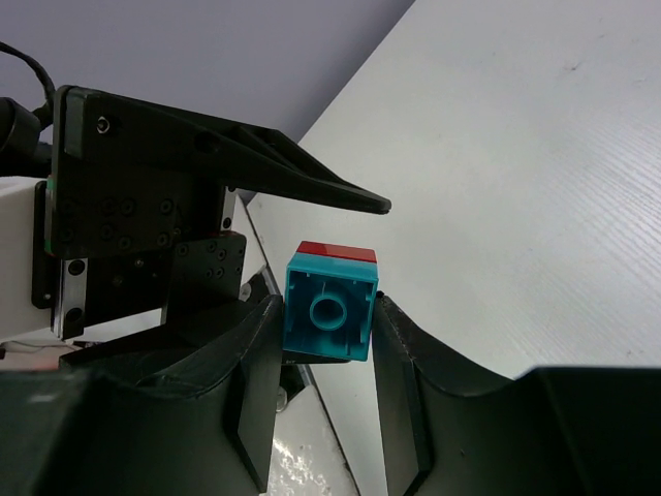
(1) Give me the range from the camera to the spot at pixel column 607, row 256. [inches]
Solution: 12.2 inches, roughly.
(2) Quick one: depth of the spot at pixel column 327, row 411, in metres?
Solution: Maybe 0.445 metres.
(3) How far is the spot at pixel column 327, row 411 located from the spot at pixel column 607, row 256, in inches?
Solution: 12.1 inches or so.
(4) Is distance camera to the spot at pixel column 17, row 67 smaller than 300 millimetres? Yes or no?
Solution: no
